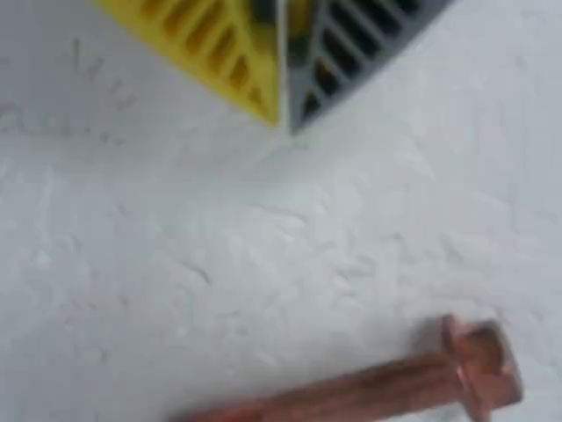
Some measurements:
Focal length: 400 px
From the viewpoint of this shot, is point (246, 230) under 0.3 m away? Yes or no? yes
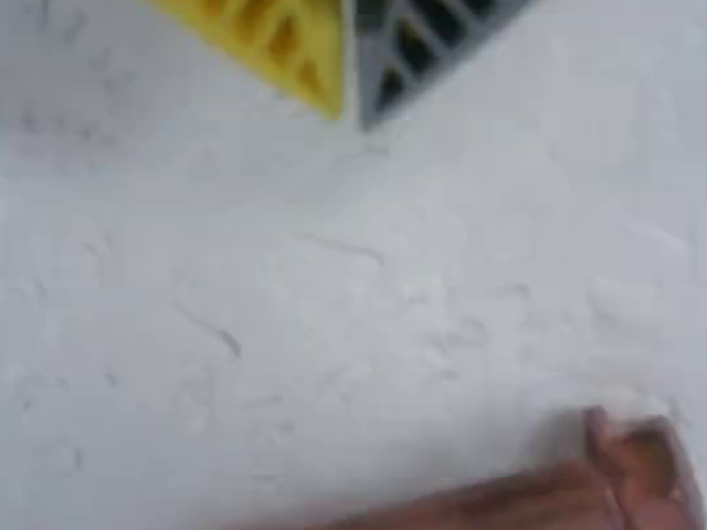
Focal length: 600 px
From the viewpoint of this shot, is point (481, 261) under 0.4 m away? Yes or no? yes
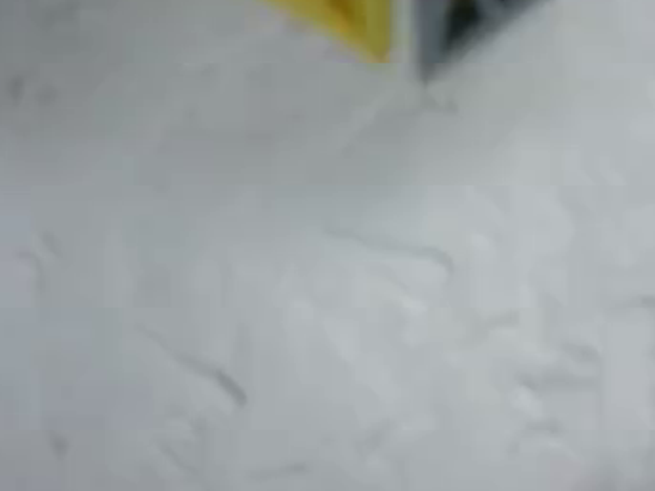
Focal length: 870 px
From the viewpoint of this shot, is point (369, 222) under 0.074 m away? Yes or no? no
